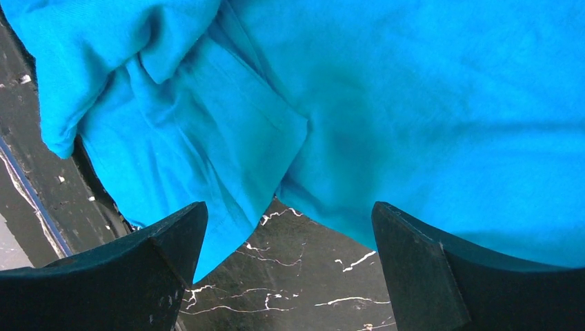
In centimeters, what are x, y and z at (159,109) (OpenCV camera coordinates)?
(-7.7, -3.4, 17.1)

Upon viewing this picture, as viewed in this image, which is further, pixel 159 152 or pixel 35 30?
pixel 159 152

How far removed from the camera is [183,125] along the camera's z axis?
0.175 metres

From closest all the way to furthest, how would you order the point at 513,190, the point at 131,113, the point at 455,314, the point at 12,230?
the point at 455,314
the point at 513,190
the point at 131,113
the point at 12,230

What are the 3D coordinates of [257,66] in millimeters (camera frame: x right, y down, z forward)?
(-18, -52, 153)

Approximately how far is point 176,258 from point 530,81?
161 mm

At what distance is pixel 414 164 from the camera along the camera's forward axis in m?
0.151

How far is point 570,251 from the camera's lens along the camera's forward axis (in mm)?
141

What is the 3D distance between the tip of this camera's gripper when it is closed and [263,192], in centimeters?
2.5

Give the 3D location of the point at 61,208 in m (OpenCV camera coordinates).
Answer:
(-0.198, 0.034, 0.252)

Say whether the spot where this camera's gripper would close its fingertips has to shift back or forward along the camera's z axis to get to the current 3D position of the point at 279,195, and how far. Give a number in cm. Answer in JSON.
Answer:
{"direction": "forward", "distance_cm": 2.0}

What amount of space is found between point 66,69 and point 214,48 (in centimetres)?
6.4

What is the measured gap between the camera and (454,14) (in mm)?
125

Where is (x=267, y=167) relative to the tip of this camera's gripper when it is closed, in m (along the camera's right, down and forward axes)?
(-0.006, -0.018, 0.013)

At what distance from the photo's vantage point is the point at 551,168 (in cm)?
13.4

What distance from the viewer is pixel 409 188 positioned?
0.156m

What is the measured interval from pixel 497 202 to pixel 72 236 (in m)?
0.320

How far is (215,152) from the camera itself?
0.584 ft

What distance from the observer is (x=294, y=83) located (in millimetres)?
154

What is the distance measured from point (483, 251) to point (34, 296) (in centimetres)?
10.1

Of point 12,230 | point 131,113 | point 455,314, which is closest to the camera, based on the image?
point 455,314

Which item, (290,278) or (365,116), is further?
(290,278)

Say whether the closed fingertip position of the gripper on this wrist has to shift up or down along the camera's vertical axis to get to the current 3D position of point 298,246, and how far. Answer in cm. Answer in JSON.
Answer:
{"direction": "down", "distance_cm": 3.3}

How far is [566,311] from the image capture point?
1.90 inches

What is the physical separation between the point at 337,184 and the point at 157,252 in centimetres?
10.1

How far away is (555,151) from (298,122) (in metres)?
0.116

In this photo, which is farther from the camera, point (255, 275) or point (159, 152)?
point (255, 275)
